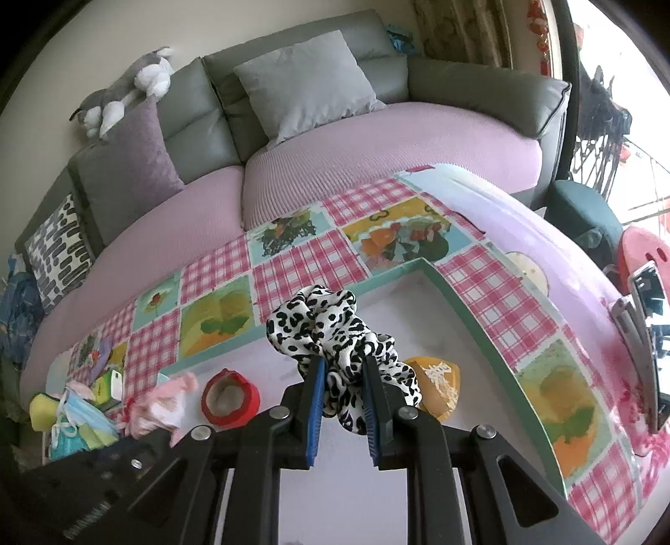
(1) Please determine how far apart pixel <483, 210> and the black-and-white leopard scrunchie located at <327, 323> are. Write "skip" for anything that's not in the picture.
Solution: Roughly 0.264 m
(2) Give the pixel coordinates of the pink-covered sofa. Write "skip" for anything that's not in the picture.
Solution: <377, 146>
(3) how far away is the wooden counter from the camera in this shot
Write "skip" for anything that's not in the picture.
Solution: skip
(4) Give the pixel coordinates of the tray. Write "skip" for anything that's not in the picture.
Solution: <461, 305>
